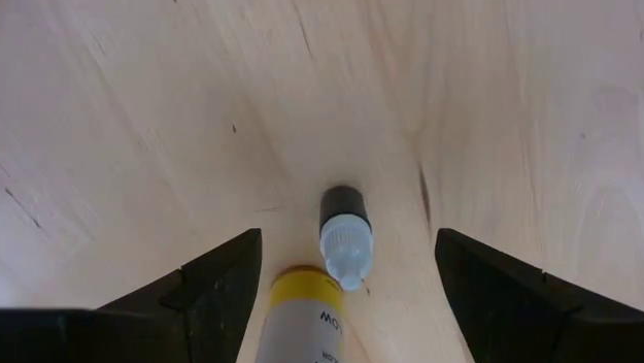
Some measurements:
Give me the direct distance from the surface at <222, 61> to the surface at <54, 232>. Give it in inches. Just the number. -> 4.3
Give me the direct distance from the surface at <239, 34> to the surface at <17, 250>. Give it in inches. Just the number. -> 5.6
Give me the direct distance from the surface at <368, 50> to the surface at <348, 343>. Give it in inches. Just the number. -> 5.4
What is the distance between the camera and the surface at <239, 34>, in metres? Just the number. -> 0.115
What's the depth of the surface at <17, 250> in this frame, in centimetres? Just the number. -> 15.1
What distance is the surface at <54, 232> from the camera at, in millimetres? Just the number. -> 147
